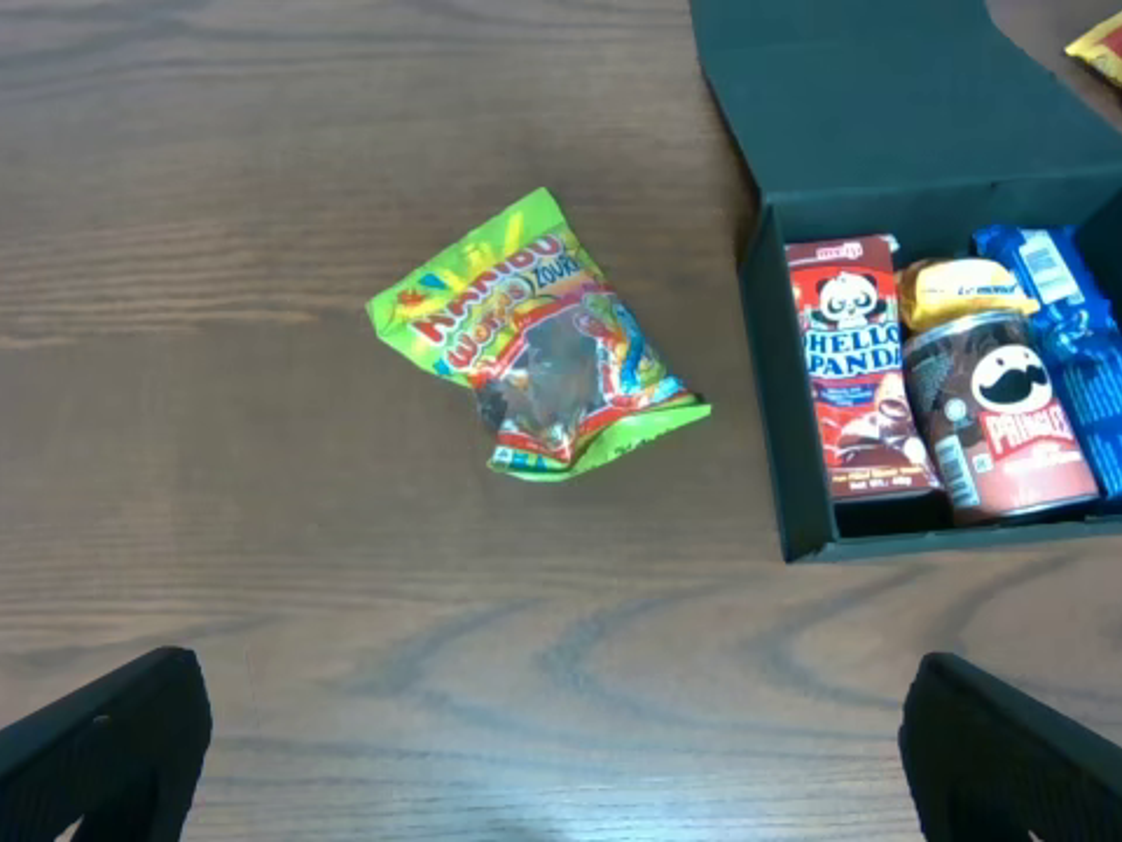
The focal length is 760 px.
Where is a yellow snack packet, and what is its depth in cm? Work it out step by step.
Pixel: (959, 288)
Opposite edges: (901, 299), (1018, 281)
Span in the image = sqrt((1018 - 901)**2 + (299 - 281)**2) = 118 px
Physical span ~ 5.9 cm
Distance from the camera = focal length * physical span / span in the image = 760 * 5.9 / 118 = 38.0 cm
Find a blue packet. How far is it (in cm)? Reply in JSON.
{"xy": [1090, 354], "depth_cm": 39.0}
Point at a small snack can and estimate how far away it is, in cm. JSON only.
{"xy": [992, 417], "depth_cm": 36.8}
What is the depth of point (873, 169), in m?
0.40
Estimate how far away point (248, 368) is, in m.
0.47
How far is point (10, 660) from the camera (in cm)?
43.2
